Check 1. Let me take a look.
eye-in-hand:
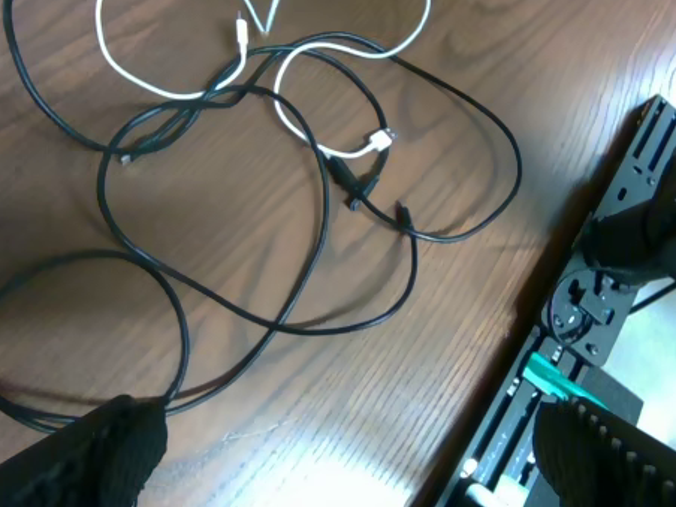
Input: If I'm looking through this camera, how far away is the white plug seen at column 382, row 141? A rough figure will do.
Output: 42 centimeters
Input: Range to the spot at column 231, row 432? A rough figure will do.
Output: 33 centimeters
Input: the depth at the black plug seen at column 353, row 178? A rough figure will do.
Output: 40 centimeters
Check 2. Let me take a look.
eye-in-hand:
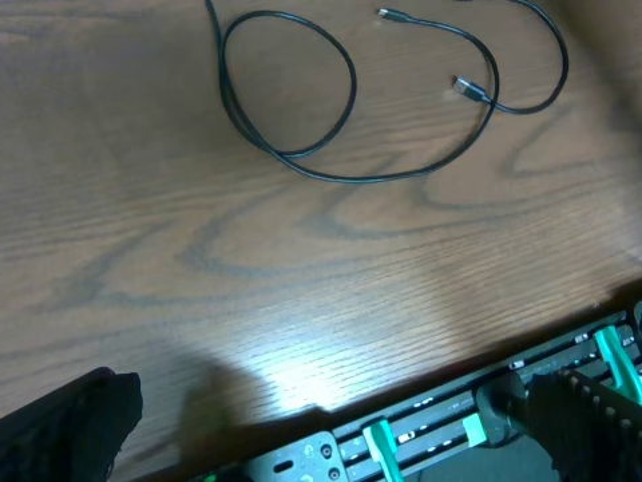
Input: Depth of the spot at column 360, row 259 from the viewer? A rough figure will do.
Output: 39 centimeters
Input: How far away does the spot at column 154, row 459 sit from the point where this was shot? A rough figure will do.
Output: 35 centimeters
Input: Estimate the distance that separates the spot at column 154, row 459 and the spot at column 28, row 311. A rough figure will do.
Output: 15 centimeters
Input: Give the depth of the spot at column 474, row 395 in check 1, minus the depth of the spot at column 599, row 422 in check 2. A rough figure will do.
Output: 31 centimeters
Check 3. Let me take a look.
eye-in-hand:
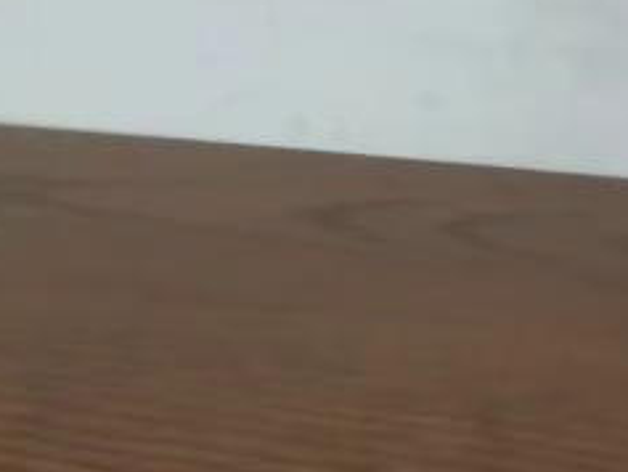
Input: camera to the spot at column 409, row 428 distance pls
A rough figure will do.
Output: 36 centimeters
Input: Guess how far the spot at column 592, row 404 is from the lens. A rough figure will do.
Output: 38 centimeters
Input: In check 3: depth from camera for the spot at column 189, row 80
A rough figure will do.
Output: 59 centimeters
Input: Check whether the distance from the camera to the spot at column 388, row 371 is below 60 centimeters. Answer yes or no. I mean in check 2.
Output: Yes
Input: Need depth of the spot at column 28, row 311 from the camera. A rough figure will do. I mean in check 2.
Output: 35 centimeters
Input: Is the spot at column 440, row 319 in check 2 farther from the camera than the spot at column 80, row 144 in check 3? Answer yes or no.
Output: No
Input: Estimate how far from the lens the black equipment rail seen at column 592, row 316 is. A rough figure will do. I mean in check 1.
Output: 39 centimeters
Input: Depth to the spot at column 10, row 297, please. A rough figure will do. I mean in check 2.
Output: 35 centimeters
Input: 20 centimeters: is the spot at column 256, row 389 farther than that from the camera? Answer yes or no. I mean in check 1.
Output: Yes
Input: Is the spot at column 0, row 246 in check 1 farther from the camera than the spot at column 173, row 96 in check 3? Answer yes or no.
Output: No
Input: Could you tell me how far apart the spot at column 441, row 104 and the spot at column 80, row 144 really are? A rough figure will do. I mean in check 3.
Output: 25 centimeters
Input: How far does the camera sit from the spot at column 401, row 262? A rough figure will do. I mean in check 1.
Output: 39 centimeters
